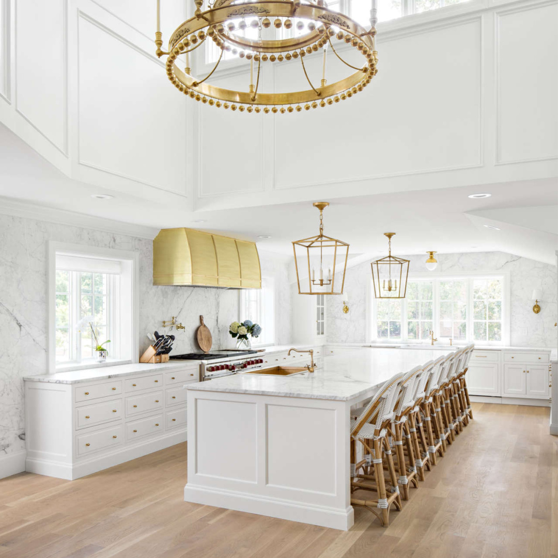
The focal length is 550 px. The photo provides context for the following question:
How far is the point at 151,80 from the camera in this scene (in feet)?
15.8

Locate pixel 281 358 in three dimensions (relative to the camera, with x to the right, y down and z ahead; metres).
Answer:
(0.04, 1.20, 8.27)

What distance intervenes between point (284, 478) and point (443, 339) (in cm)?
635

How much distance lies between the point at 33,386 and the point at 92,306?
125cm

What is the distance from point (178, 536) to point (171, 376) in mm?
2566

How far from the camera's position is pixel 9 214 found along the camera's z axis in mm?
4824

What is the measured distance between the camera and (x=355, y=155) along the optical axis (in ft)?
15.3

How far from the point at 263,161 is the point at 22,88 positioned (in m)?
2.34

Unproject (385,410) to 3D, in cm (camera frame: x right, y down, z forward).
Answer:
(74, 92, 380)

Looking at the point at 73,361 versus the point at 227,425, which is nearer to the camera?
the point at 227,425

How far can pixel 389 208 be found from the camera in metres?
5.23

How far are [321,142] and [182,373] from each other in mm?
3006

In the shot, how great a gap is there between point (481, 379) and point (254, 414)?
5.87 m

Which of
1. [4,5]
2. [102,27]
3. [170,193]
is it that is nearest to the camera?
[4,5]

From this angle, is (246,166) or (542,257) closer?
(246,166)

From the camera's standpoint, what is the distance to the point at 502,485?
454 centimetres

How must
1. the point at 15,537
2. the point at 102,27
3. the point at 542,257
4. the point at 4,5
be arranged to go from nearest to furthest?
the point at 4,5
the point at 15,537
the point at 102,27
the point at 542,257

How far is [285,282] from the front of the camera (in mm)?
9875

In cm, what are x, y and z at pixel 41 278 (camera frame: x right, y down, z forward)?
(-223, 0, 512)

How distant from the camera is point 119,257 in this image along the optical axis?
6.03 m

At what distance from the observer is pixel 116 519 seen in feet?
12.6

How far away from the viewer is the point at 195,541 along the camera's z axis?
3451 millimetres

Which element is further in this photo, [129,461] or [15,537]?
[129,461]
